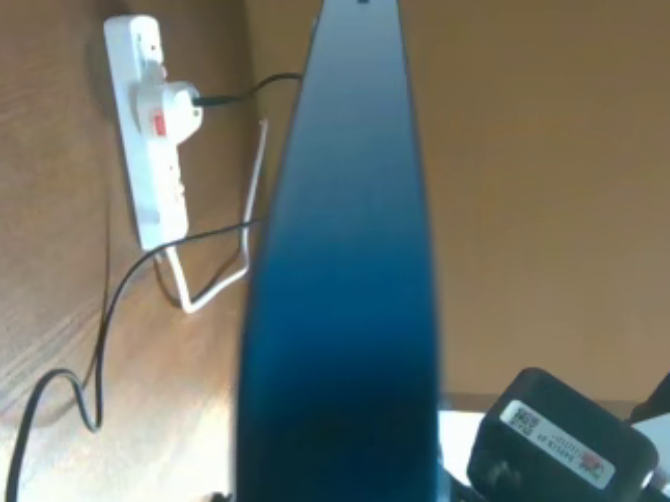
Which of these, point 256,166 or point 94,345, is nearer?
point 94,345

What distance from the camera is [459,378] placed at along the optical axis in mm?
1072

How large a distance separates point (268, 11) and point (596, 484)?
87.2cm

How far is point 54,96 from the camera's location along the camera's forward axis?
0.490 meters

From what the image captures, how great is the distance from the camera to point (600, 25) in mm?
849

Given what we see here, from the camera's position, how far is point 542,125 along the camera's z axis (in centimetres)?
90.5

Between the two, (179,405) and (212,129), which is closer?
(179,405)

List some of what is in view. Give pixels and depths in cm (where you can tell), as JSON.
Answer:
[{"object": "phone", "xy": [337, 301]}, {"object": "socket", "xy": [148, 125], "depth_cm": 56.4}]

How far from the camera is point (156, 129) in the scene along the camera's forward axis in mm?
563

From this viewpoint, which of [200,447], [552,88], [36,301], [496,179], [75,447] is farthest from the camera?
[496,179]

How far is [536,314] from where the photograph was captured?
1.006 meters

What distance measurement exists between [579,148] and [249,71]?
0.467m

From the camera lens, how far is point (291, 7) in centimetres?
92.0

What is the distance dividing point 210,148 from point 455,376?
1.782ft

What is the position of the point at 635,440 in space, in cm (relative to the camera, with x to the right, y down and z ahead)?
(7.8, 4.9, 17.2)

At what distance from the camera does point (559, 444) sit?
17.3cm

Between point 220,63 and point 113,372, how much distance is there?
413 millimetres

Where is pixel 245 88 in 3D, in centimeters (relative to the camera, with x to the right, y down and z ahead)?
(-12.0, -22.2, 91.7)
